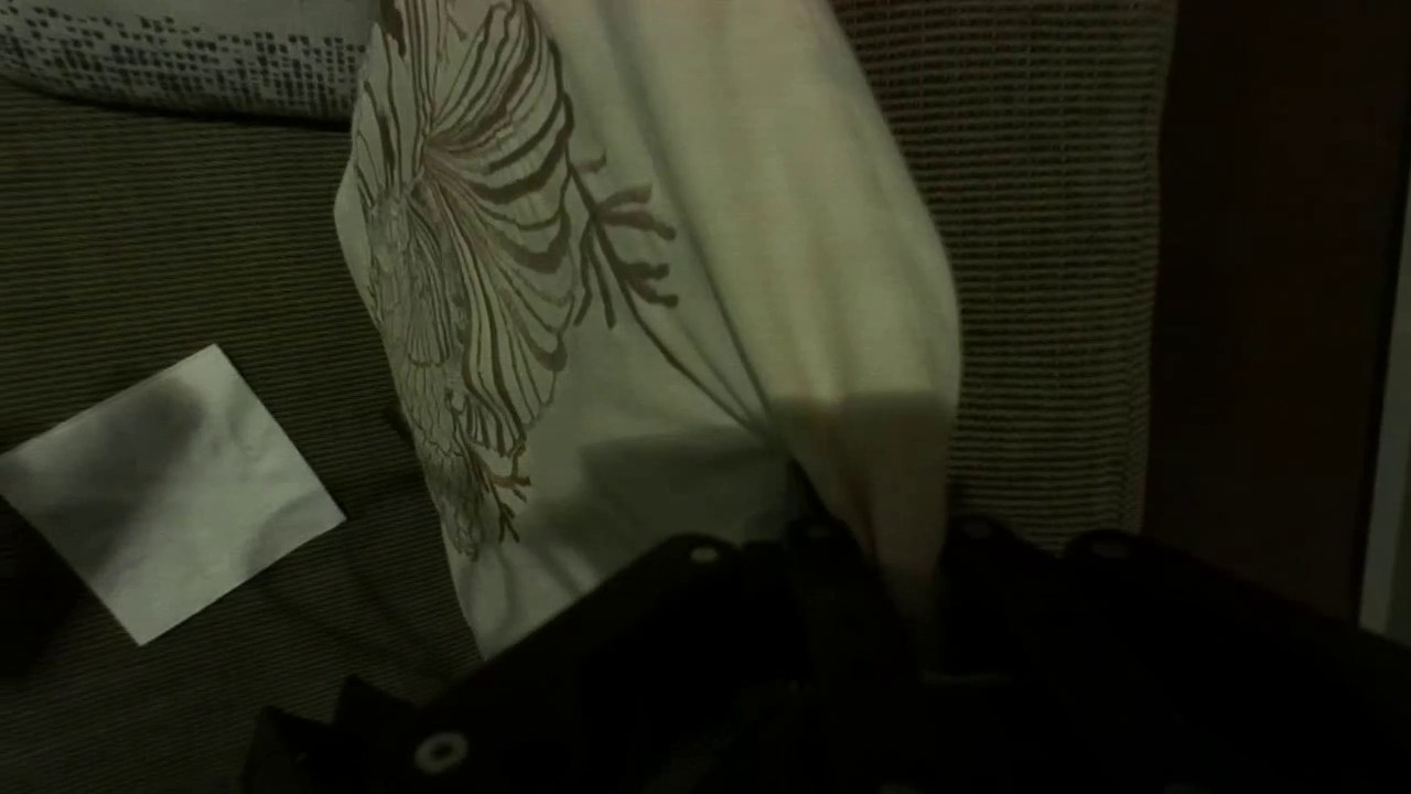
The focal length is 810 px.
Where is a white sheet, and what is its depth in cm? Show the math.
Position in the image: (176, 495)
Opposite edges: (106, 399), (227, 594)
Size in pixels = √((227 - 106)² + (594 - 399)²) = 229 px
Real size ≈ 17.1 cm
Distance = focal length × real size / size in pixels = 810 × 17.1 / 229 = 60.5 cm
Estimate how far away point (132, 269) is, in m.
0.58
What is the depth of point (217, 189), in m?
0.59
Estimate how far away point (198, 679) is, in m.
0.64
